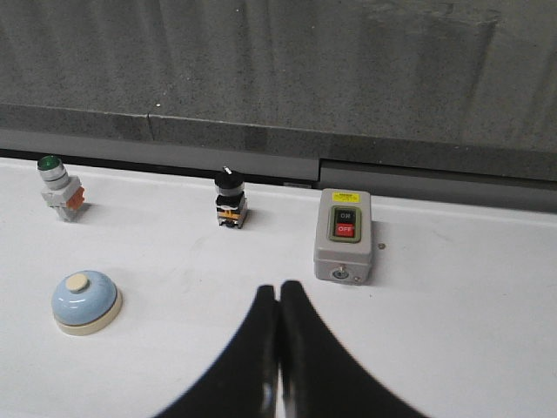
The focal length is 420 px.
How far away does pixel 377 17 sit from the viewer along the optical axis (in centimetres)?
79.3

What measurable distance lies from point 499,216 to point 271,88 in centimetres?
33.2

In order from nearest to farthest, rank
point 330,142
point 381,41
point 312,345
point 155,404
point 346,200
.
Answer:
point 312,345 → point 155,404 → point 346,200 → point 330,142 → point 381,41

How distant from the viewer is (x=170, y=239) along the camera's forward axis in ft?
1.640

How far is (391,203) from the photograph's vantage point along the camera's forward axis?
53.7cm

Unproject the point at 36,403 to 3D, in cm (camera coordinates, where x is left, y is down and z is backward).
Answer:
(20.3, 16.9, -35.6)

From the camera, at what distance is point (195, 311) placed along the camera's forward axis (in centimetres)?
42.3

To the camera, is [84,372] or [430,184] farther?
[430,184]

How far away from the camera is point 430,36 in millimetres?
717

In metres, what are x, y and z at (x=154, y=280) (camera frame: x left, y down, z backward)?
(0.135, 0.086, -0.454)

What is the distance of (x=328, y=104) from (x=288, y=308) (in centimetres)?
47.5

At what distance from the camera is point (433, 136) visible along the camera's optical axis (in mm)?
484

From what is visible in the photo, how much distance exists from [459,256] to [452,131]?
0.468 feet

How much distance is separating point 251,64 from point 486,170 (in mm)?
364

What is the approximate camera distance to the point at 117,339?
401mm

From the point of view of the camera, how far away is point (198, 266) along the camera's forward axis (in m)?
0.467

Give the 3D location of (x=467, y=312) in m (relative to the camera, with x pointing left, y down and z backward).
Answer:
(-0.179, 0.108, -0.414)

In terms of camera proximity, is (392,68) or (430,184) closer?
(430,184)

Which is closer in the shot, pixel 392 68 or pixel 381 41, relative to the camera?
pixel 392 68

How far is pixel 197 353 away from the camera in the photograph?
1.273ft

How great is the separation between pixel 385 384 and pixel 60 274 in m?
0.350

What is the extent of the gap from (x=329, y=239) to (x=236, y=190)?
121 millimetres

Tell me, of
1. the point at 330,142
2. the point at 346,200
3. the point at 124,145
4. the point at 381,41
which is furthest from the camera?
the point at 381,41
